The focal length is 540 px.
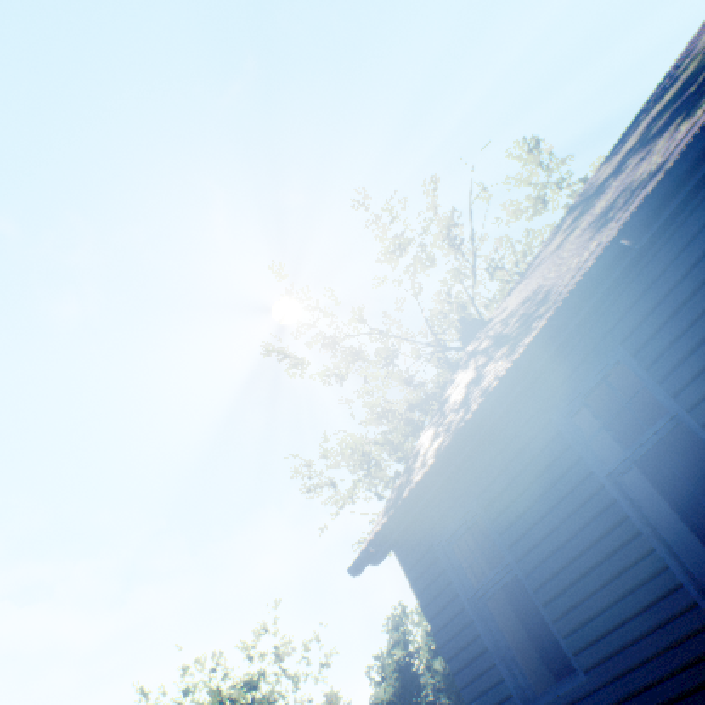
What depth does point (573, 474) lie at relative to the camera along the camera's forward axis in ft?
17.5

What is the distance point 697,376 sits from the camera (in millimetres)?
4430

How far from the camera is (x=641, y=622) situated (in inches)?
186

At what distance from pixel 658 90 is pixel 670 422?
7.55 m

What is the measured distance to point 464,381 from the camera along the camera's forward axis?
9293 mm

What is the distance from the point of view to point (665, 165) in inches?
184

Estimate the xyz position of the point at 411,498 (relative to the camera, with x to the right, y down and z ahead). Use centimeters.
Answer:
(75, 183, 671)

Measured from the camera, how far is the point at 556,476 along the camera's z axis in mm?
5502

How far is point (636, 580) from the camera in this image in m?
4.78

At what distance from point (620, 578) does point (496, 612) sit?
290 cm

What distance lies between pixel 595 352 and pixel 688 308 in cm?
92

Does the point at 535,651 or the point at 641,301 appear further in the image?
the point at 535,651

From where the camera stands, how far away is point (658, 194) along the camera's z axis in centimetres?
434

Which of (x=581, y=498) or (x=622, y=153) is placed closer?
(x=581, y=498)

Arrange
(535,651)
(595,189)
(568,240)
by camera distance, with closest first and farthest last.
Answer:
(535,651)
(568,240)
(595,189)

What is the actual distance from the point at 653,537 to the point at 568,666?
2.10m

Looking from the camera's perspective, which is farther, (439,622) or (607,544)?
(439,622)

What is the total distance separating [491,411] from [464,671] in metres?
3.29

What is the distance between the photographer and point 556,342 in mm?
5374

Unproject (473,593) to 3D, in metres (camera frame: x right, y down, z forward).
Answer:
(1.45, 2.89, 6.38)

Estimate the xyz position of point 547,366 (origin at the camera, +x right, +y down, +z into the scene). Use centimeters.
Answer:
(204, 15, 558)

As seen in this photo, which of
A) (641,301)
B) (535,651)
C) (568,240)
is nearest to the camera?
(641,301)

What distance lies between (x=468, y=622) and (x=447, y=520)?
1.20 m
